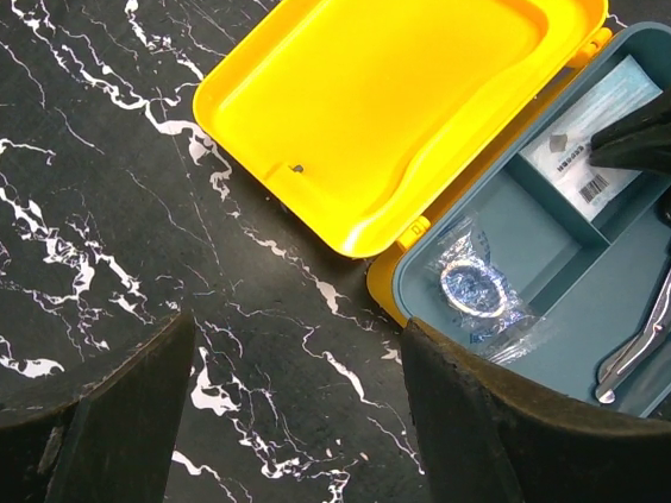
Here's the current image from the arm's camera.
To grasp the teal divided tray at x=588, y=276, the jaws have to slide right.
In the gripper's forward direction, the gap from the tips to the teal divided tray measures 93 millimeters.
Compared with the jaws, the white printed packet is off to the right.
